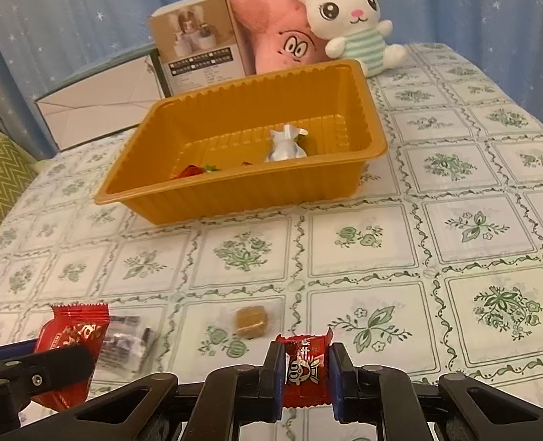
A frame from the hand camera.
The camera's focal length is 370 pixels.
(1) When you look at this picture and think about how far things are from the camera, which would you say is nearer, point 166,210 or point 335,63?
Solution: It's point 166,210.
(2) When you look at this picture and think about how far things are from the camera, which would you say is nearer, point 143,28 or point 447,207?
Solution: It's point 447,207.
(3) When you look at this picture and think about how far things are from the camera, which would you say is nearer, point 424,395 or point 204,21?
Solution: It's point 424,395.
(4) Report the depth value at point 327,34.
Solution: Close to 51.1 centimeters.
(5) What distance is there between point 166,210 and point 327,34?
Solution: It's about 36.0 centimeters.
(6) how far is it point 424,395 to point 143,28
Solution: About 102.6 centimeters.
